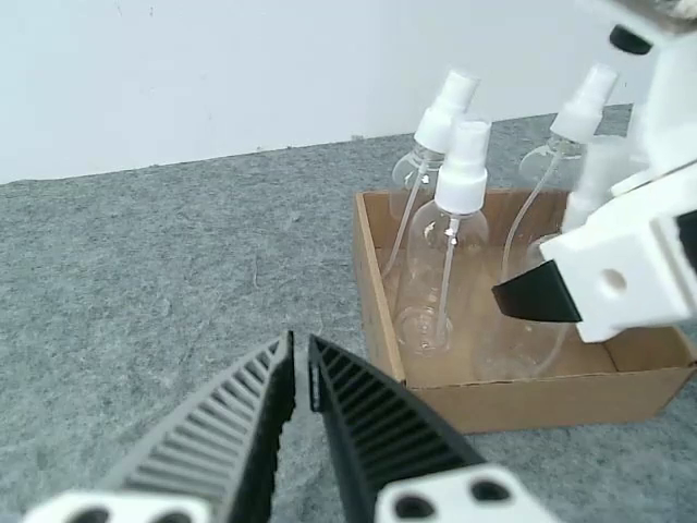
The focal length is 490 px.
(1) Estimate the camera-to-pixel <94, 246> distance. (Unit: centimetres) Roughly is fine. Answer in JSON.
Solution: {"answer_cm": 36}
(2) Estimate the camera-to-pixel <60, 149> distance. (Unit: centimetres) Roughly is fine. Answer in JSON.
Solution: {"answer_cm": 41}
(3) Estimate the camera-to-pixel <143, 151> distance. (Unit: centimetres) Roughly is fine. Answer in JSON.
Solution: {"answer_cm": 44}
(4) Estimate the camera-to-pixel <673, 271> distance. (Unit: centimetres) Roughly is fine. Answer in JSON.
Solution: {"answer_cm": 14}
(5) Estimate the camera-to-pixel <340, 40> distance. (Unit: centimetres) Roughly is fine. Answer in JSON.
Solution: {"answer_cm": 43}
